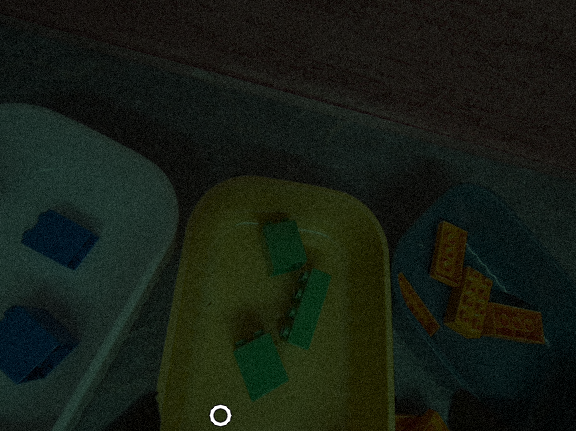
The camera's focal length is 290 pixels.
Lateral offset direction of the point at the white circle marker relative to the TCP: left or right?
left

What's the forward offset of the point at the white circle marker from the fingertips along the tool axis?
about 9.5 centimeters

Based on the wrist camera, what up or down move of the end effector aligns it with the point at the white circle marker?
down: 14.1 centimeters

